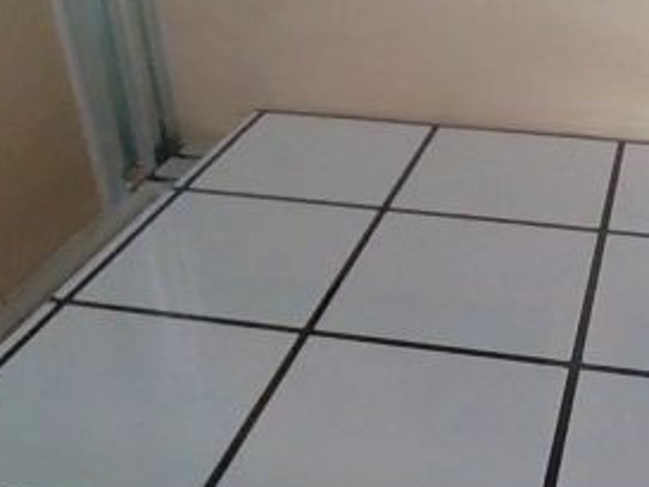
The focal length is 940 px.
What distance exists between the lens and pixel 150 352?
0.348 meters

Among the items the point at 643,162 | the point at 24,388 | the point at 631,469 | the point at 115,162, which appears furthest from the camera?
the point at 115,162

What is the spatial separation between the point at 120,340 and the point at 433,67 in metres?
0.230

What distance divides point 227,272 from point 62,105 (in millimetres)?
169

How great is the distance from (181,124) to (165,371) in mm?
255

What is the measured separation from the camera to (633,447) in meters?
0.277

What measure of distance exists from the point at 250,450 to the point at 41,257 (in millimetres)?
228

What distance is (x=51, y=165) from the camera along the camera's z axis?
502 mm

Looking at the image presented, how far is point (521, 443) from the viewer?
28.6 centimetres

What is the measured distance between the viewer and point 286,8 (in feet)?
1.679

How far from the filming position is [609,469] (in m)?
0.270

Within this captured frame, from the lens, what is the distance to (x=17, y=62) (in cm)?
48.0

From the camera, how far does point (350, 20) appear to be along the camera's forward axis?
503 mm

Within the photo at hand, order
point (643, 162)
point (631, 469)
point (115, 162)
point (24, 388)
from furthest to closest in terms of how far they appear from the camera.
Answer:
point (115, 162)
point (643, 162)
point (24, 388)
point (631, 469)

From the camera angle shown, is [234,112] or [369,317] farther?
[234,112]

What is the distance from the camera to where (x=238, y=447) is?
0.979 feet

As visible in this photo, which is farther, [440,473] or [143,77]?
[143,77]

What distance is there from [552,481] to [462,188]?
19.9cm

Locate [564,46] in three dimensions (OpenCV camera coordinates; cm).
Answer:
(12.0, -9.9, 46.8)

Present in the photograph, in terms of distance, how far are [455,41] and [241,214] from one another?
0.147m

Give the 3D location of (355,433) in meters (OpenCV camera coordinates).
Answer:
(0.010, 0.060, 0.298)

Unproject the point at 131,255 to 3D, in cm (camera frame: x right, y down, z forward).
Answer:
(-7.8, 0.6, 41.3)
